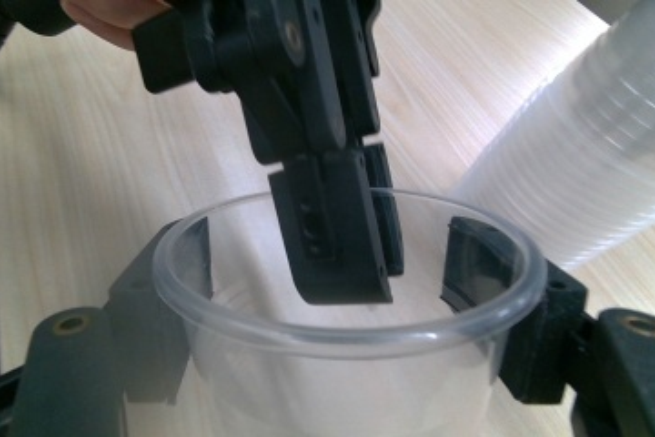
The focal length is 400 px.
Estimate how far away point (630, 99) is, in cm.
13.0
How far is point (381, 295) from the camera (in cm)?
9.9
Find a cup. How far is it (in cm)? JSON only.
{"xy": [357, 370], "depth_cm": 6.5}
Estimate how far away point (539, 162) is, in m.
0.158
